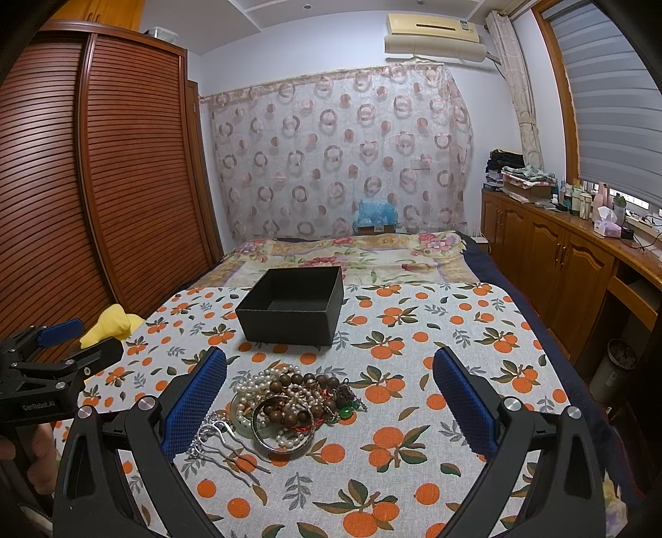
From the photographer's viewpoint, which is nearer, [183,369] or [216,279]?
[183,369]

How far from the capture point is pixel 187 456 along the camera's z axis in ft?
0.599

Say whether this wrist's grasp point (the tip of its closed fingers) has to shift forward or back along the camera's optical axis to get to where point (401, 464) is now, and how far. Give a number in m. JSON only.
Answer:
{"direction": "forward", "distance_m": 0.042}

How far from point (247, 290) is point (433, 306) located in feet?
1.127

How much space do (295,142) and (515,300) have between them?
1.976 m

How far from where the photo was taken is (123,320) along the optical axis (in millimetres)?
568

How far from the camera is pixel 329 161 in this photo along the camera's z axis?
1.995 meters

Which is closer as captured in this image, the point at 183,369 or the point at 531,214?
the point at 183,369

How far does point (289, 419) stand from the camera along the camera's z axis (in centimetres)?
21.2

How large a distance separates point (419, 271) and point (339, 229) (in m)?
1.260

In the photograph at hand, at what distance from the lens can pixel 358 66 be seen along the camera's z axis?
5.178ft

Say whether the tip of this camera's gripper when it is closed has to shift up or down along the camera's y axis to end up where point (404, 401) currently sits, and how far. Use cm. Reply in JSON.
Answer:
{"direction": "down", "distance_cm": 8.9}

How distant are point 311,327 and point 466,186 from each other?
7.127 ft

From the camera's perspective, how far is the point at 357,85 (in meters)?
1.657

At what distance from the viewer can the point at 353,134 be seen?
6.128 ft

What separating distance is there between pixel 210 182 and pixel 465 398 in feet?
8.178

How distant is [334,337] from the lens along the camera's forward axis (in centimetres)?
34.2

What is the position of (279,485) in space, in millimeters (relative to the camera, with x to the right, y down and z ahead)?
(-44, 178, 164)

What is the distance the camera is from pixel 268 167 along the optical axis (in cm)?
206.3

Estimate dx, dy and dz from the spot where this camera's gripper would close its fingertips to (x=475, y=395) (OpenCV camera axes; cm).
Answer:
(4.8, 0.3, -6.0)

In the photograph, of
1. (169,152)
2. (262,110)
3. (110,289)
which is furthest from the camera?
(262,110)

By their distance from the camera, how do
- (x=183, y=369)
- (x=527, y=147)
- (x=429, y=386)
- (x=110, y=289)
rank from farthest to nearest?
(x=527, y=147), (x=110, y=289), (x=183, y=369), (x=429, y=386)

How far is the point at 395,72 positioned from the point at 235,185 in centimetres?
176.7

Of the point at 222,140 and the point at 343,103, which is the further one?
the point at 222,140

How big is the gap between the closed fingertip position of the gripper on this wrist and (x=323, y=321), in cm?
17.9

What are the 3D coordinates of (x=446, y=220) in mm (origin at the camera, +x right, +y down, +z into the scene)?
(1007, -508, 2009)

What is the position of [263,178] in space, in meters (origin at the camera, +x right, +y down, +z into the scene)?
(-0.597, -0.898, 2.115)
